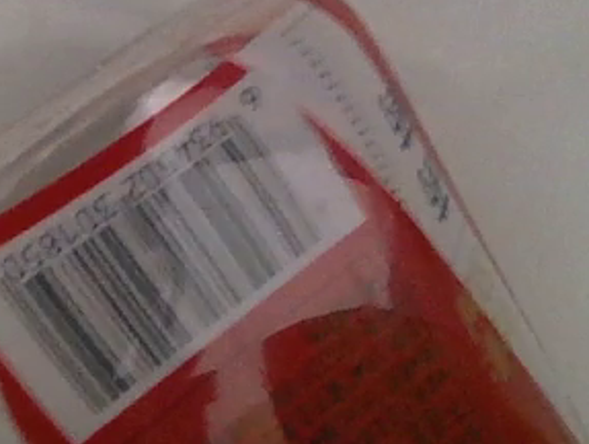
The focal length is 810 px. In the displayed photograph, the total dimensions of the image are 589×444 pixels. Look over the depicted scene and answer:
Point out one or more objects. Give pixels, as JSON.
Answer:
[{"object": "red-labelled bottle", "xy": [286, 358]}]

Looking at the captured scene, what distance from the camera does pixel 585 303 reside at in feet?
0.548

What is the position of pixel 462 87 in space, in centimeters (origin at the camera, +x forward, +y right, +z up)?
(15.2, 3.1, 2.5)

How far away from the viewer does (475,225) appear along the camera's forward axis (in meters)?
0.157

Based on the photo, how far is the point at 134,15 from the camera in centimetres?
13.1

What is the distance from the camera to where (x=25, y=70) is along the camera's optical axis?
0.127 metres

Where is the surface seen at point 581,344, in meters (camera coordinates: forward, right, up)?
(0.168, 0.055, -0.023)

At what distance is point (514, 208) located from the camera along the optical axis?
15.9 cm

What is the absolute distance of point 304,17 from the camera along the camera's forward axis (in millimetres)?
82

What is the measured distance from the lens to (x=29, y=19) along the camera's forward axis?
126 mm

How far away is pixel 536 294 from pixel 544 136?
3.0 centimetres

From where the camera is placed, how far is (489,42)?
153mm
